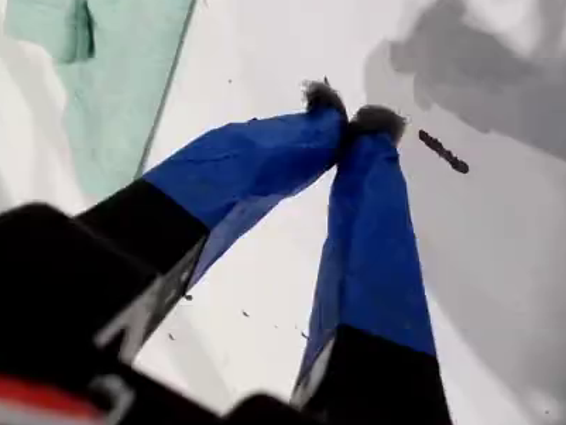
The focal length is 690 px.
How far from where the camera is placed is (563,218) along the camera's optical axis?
12.9 cm

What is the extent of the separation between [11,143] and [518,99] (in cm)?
42.7

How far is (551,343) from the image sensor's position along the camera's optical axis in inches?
5.52

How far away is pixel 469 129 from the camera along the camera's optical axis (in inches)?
5.54

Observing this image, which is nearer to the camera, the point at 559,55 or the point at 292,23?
the point at 559,55

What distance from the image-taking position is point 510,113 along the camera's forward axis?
0.131 m

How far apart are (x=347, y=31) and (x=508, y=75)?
4.7 centimetres

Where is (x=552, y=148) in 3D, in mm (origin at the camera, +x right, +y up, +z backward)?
(50, 12, -126)

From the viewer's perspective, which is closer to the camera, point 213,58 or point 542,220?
point 542,220

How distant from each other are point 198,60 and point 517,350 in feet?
0.449

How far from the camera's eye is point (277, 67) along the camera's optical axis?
0.191m

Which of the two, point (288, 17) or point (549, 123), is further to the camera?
point (288, 17)

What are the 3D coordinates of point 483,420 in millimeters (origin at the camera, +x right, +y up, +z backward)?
(48, -50, -164)

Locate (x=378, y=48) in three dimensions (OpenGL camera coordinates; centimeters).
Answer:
(2.2, 3.7, -15.6)

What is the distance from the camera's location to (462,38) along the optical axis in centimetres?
13.6

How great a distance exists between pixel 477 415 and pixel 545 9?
0.097 meters

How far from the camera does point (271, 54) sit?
192mm

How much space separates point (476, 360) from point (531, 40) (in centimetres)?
7.6

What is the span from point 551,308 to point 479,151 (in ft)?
0.115

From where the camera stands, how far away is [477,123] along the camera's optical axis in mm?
139

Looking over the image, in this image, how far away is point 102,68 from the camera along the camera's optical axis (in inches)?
11.62
